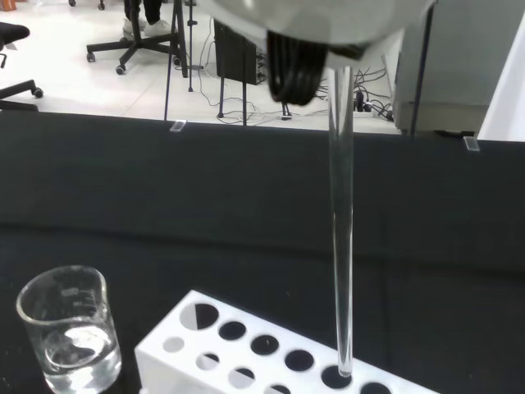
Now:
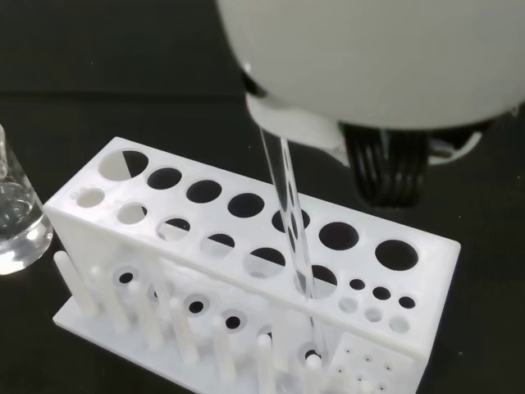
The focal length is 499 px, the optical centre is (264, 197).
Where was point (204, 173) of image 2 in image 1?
[265, 329]
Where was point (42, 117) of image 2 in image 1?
[113, 255]
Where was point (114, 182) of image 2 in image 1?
[192, 331]
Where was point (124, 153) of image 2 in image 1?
[197, 306]
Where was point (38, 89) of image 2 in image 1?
[109, 229]
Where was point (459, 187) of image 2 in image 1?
[472, 350]
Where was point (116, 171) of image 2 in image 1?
[188, 318]
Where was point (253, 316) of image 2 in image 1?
out of view
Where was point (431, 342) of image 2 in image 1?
out of view
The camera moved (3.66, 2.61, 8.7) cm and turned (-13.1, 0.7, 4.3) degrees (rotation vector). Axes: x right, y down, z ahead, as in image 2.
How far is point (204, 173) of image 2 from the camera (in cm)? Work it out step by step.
Same point in image 1: (265, 329)
Lens distortion: small
With the camera's turn undone = (265, 329) rotated by (13.1, -0.7, -4.3) degrees = (264, 212)
Shift in x = 264 − 204 = 60 px
Pixels from centre = 264 − 264 = 0 px
Depth = (focal length × move right − pixels from centre × move ahead) / shift = (499 × 3.66 − 0 × 8.7) / 60 = (1826.34 − 0) / 60 = 1826.34 / 60 = 30.4 cm
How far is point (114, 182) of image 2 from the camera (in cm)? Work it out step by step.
Same point in image 1: (192, 331)
Lens distortion: small
With the camera's turn undone = (192, 331) rotated by (13.1, -0.7, -4.3) degrees = (194, 219)
Shift in x = 194 − 114 = 80 px
Pixels from centre = 194 − 264 = -70 px
Depth = (focal length × move right − pixels from centre × move ahead) / shift = (499 × 3.66 − (-70) × 8.7) / 80 = (1826.34 − (-609)) / 80 = 2435.34 / 80 = 30.4 cm
